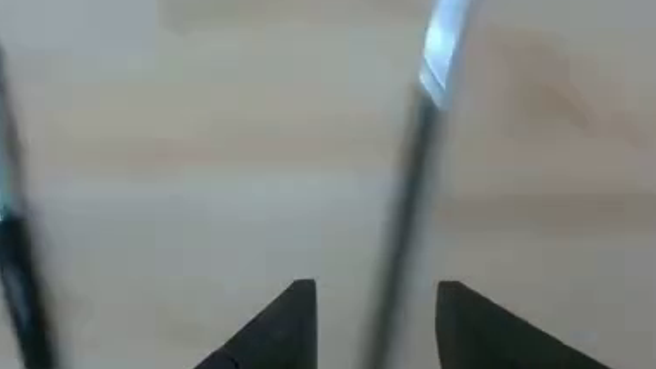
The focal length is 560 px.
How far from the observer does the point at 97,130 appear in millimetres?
194

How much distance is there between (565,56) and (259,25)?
0.089m

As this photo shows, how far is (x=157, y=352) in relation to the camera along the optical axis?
19.2 cm

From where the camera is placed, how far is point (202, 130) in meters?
0.182

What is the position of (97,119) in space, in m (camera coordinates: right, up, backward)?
(-0.080, 0.022, -0.194)

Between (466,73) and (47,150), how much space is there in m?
0.148

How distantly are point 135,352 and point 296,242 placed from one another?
7.4cm

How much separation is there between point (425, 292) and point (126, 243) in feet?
0.339

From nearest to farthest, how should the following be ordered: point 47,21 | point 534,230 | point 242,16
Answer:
point 534,230
point 242,16
point 47,21

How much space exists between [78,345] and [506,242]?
0.507 feet

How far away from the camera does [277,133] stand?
0.175 metres

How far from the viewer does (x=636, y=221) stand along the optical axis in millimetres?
146

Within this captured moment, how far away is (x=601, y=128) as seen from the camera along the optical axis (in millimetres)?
148

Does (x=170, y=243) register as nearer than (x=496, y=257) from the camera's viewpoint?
No

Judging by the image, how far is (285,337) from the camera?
0.079m

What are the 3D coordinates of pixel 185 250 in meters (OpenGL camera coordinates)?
(-0.048, -0.022, -0.187)

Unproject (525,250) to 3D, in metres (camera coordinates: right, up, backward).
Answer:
(0.055, -0.018, -0.155)

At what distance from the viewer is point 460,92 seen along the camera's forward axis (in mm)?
158

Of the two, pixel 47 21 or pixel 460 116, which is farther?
pixel 47 21

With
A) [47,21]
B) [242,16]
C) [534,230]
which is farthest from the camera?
[47,21]

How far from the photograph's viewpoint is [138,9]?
0.612ft

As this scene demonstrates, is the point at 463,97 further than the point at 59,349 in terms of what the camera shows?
No

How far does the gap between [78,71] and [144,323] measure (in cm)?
9.1
